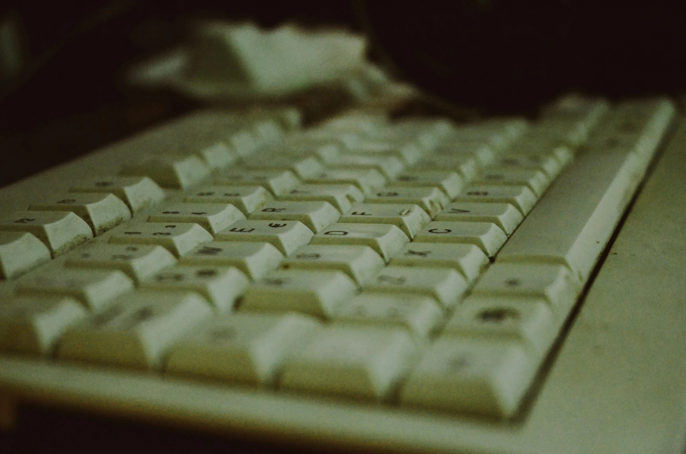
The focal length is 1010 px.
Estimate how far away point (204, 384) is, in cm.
16.4
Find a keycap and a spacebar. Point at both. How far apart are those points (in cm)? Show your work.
Keycap: at (241, 348), depth ≈ 16.3 cm
Spacebar: at (577, 212), depth ≈ 21.5 cm
Gap across the image ≈ 7.0 cm
Depth gap = 21.5 − 16.3 = 5.2 cm
Total distance = √(gap across the image² + depth gap²) = √(7.0² + 5.2²) = 8.7 cm
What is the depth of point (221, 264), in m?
0.19
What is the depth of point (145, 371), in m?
0.17
